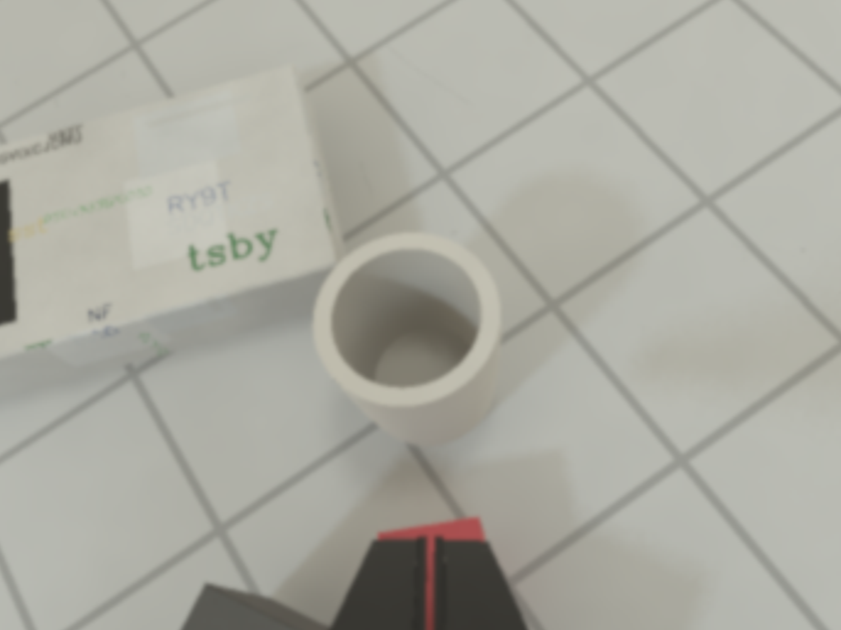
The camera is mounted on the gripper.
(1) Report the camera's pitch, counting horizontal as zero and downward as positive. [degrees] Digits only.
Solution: 64
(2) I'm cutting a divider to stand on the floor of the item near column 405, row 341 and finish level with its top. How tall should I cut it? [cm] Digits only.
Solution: 4
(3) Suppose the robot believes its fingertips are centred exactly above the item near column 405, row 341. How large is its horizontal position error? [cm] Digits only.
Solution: 6
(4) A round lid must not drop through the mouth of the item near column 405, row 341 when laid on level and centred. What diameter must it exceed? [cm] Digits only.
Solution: 4
